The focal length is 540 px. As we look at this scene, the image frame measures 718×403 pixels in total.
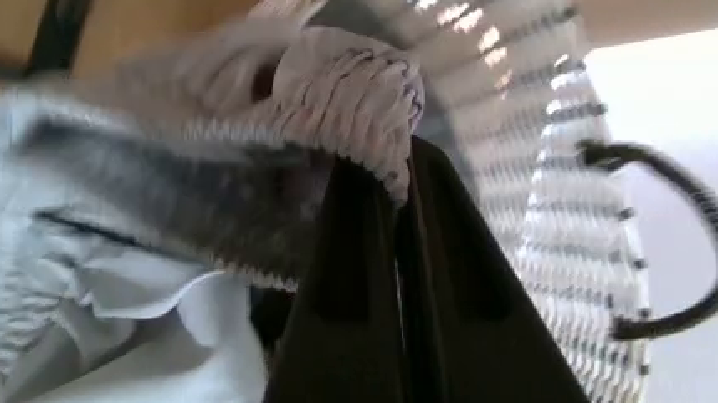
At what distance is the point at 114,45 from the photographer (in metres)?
0.58

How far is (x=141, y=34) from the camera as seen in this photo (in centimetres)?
58.9

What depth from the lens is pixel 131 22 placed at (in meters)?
0.58

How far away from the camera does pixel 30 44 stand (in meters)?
0.53
